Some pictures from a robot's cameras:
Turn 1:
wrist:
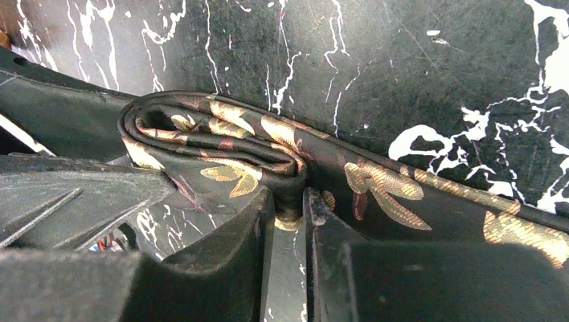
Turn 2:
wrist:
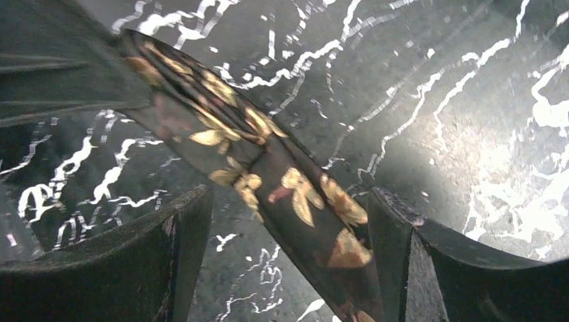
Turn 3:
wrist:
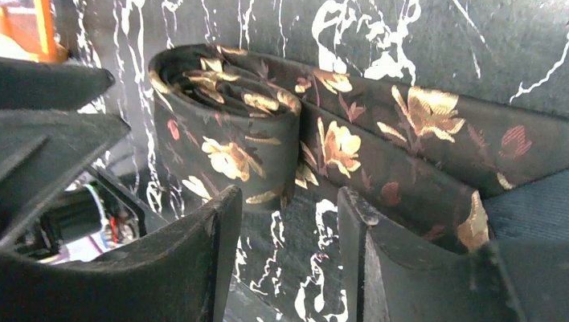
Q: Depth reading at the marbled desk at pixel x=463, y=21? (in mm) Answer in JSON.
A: {"answer_mm": 125}
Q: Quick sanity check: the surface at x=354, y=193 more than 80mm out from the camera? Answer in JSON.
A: {"answer": true}
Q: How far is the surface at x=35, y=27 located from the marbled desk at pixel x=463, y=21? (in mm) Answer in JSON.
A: {"answer_mm": 476}
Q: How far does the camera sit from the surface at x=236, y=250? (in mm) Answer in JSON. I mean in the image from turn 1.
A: {"answer_mm": 80}
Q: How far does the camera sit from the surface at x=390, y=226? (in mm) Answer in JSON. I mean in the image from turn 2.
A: {"answer_mm": 111}
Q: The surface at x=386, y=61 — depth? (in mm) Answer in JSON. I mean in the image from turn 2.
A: {"answer_mm": 192}
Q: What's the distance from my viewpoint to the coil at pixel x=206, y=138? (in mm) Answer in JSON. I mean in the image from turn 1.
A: {"answer_mm": 147}
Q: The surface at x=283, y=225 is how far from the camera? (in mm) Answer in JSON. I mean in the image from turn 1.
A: {"answer_mm": 155}
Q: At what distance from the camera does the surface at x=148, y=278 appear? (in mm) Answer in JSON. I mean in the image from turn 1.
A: {"answer_mm": 41}
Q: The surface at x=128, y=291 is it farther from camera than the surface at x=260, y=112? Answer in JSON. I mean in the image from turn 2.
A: {"answer": false}
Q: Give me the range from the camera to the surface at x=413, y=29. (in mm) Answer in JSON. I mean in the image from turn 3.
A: {"answer_mm": 139}
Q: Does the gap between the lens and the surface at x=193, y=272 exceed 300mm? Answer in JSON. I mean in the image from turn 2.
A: {"answer": false}
